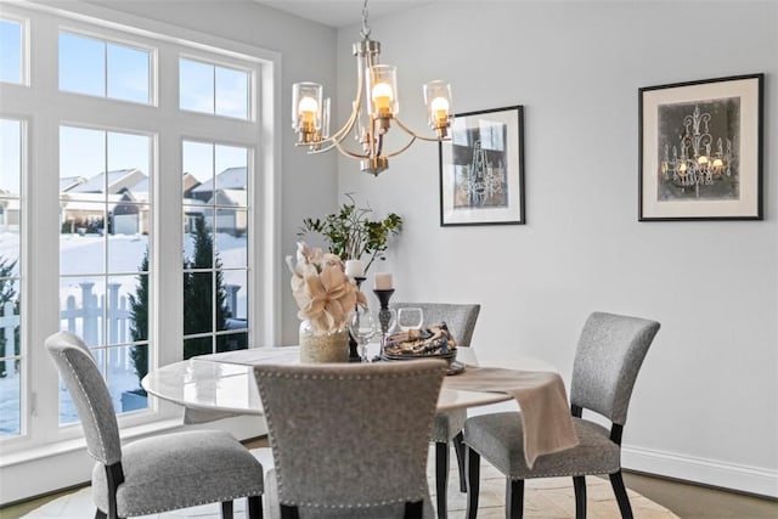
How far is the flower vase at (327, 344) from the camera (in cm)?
234.2
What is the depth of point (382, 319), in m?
2.537
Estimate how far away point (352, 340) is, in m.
2.504
